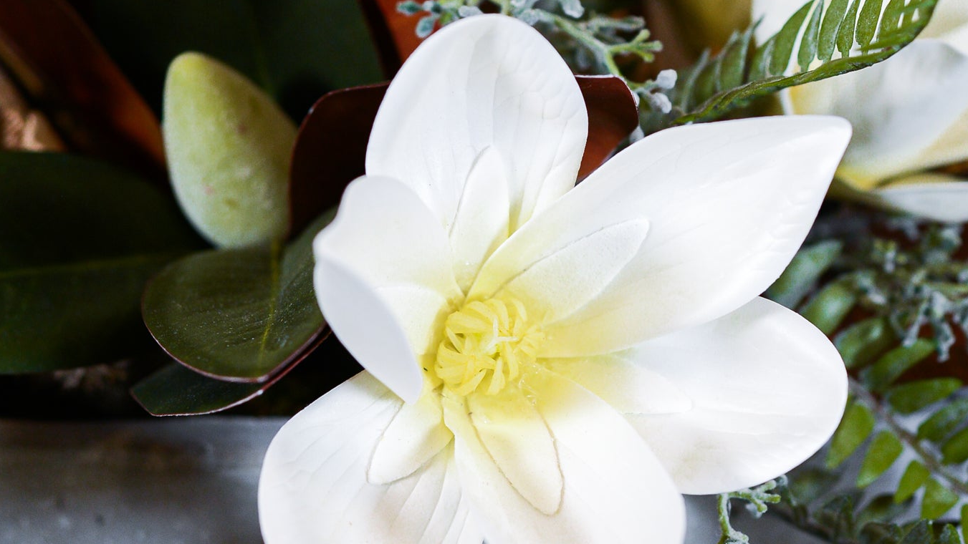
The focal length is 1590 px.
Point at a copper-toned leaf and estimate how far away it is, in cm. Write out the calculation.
Location: (357, 119)
Endpoints: (290, 160), (634, 107)
Apparent size = √((634 - 290)² + (160 - 107)²) = 348 px
Actual size ≈ 9.8 cm
Depth = focal length · actual size / apparent size = 1590 · 9.8 / 348 = 44.8 cm
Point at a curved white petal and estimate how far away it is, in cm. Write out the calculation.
Location: (688, 221)
Endpoints: (483, 296), (846, 141)
Apparent size = √((846 - 483)² + (296 - 141)²) = 395 px
Actual size ≈ 9.9 cm
Depth = focal length · actual size / apparent size = 1590 · 9.9 / 395 = 39.9 cm
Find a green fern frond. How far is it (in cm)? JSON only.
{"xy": [819, 39], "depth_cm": 39.1}
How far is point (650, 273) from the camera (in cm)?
40.3
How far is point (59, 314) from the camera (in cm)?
43.9
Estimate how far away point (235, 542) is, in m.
0.48
